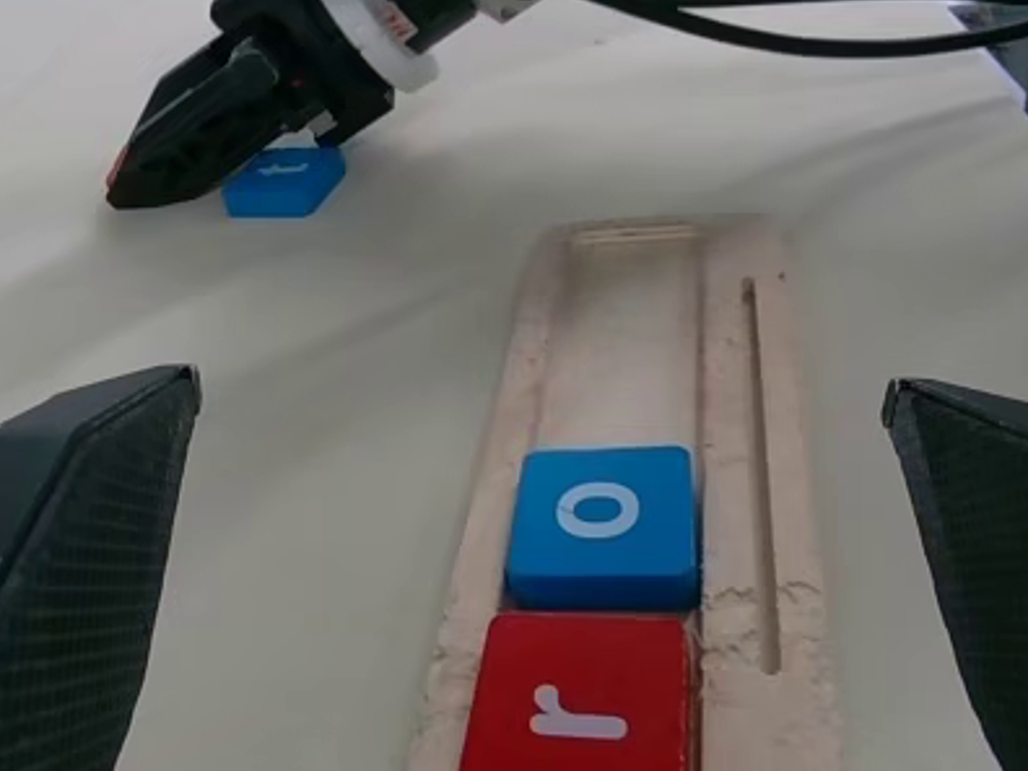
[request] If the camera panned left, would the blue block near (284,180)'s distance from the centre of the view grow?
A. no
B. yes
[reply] A.
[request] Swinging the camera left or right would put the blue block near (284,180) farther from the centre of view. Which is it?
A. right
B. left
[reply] A.
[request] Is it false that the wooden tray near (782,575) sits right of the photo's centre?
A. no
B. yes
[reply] A.
